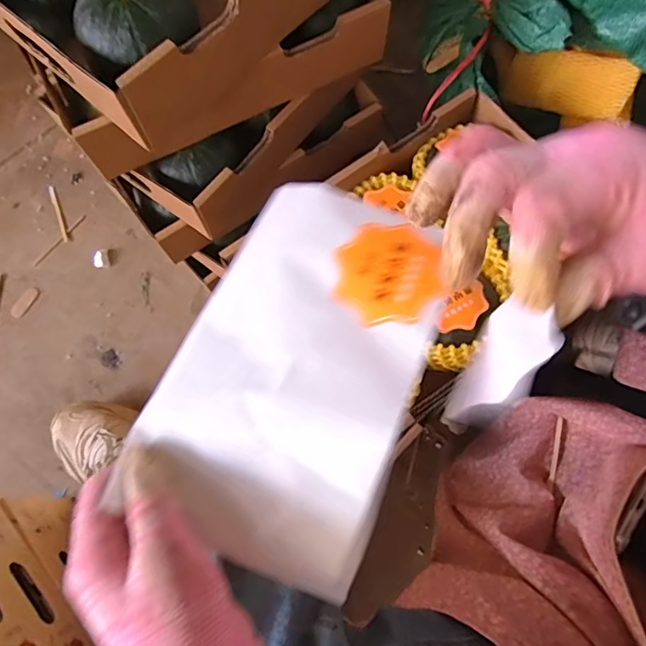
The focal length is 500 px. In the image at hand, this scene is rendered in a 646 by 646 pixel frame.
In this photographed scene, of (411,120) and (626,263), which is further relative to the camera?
(411,120)

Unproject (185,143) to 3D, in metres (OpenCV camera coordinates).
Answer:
(-0.129, -0.169, 0.466)

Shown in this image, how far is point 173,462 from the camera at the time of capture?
25.5cm

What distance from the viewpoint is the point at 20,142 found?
29.91 inches

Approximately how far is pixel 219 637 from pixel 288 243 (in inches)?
7.62

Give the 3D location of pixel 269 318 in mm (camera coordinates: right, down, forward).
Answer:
(-29, -3, 267)

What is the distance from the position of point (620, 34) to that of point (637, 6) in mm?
25

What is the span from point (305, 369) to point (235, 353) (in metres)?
0.04

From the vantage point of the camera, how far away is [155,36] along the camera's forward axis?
349mm

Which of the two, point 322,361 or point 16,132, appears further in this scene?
point 16,132

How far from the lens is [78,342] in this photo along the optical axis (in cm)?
69.6

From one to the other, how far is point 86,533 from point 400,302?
189mm

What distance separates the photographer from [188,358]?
267 millimetres

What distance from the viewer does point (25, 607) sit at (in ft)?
1.39

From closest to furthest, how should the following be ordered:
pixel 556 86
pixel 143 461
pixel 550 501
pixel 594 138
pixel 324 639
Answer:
pixel 594 138 < pixel 143 461 < pixel 324 639 < pixel 550 501 < pixel 556 86

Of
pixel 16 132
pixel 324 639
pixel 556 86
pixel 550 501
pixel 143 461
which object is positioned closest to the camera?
pixel 143 461

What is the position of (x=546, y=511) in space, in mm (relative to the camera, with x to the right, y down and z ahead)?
(223, 188, 496)

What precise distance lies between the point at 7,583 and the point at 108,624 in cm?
29.7

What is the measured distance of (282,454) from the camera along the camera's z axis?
25.4cm

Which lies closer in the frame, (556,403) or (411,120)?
(556,403)

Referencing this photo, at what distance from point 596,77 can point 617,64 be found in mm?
22

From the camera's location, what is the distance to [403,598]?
412mm

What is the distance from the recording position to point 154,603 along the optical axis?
0.21m
